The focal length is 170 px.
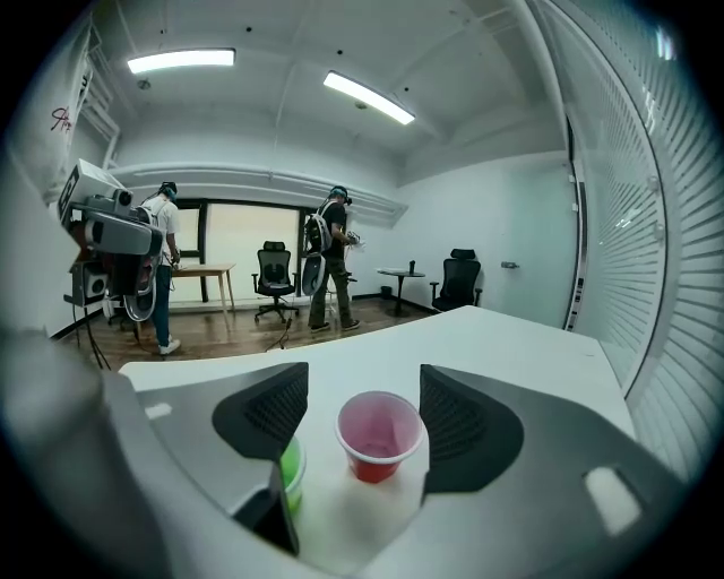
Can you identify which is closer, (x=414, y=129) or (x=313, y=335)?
(x=313, y=335)

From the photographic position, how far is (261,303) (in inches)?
112.63

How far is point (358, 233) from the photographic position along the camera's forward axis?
11.907 feet

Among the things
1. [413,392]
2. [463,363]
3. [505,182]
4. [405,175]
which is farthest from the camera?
[405,175]

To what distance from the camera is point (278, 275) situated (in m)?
2.725

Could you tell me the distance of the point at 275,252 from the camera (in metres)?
2.714

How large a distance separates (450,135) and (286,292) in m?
3.972

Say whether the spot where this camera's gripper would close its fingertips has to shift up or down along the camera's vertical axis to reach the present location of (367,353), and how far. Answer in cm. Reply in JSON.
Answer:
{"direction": "down", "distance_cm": 10.3}

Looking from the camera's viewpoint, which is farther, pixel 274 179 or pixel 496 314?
pixel 274 179

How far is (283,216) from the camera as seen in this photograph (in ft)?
9.903

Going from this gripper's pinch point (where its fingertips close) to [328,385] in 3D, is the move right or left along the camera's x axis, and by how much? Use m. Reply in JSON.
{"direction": "left", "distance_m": 0.051}

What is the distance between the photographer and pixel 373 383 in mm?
279

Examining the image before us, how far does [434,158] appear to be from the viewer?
2.757m

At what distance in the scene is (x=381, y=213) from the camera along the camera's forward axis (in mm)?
3727

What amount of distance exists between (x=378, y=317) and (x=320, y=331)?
3.461ft

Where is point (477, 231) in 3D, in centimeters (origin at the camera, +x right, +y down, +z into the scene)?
(174.4, -81.5, 226.0)

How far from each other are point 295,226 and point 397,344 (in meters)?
3.362

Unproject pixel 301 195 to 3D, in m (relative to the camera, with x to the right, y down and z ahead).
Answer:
(-1.057, -1.567, 2.707)

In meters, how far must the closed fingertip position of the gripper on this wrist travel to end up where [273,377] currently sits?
0.058

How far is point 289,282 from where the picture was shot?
2801mm

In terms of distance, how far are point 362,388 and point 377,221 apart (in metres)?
3.884

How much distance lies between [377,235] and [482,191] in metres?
2.287

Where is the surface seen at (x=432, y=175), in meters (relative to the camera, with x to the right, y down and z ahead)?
(1.346, -2.097, 2.848)

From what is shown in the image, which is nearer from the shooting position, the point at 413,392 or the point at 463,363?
the point at 413,392

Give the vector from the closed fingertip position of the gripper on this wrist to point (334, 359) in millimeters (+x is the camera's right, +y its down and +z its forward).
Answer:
(-53, 105, 242)

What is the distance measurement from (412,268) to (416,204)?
1.415m

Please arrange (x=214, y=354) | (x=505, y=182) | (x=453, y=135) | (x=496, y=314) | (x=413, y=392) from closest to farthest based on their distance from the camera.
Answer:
(x=413, y=392)
(x=496, y=314)
(x=214, y=354)
(x=505, y=182)
(x=453, y=135)
